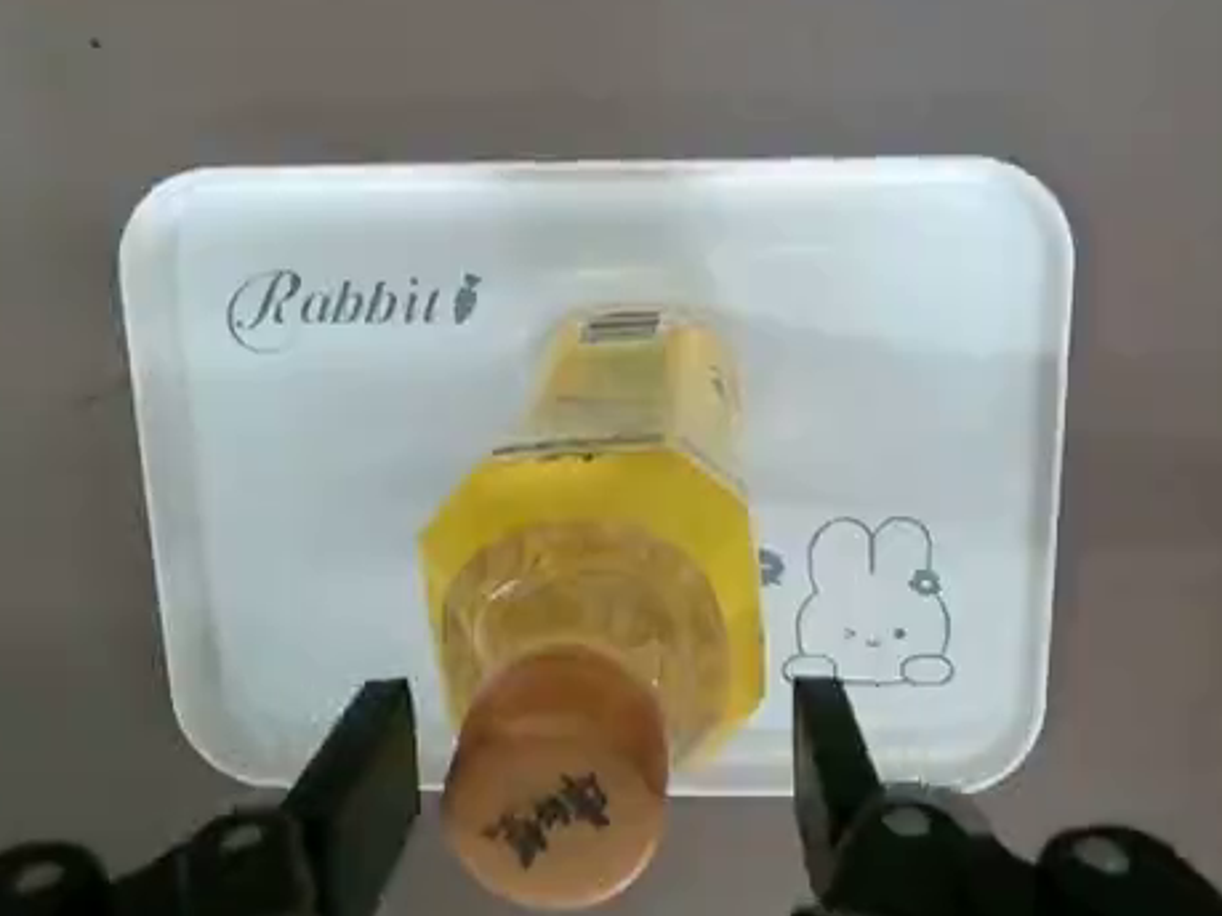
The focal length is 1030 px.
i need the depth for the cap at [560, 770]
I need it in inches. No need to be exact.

about 5 in

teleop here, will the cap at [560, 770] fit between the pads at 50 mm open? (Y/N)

Y

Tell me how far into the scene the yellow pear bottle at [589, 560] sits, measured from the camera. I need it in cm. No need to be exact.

about 16 cm

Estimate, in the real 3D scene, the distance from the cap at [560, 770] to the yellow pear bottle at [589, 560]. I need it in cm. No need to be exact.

about 3 cm

